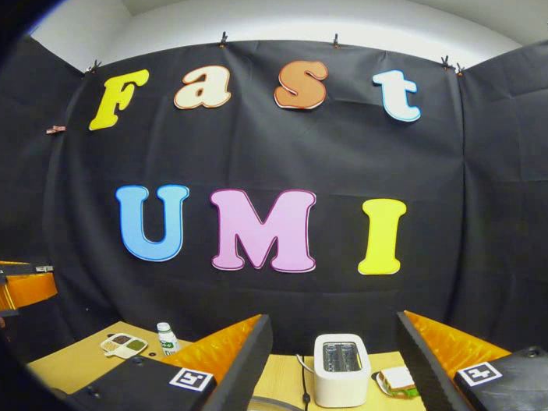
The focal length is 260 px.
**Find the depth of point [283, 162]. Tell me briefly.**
Point [283, 162] lies at roughly 89.3 centimetres from the camera.

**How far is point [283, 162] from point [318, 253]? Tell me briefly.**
The vector from point [283, 162] to point [318, 253] has a length of 38.8 centimetres.

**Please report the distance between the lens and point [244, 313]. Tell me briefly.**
Point [244, 313] sits 86.1 centimetres from the camera.

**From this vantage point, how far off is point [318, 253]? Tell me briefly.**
The estimated depth of point [318, 253] from the camera is 84.8 centimetres.

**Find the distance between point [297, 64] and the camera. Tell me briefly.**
From the lens, point [297, 64] is about 94.2 centimetres away.

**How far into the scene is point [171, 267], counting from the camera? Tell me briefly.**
From the viewpoint of this photo, point [171, 267] is 90.2 centimetres away.

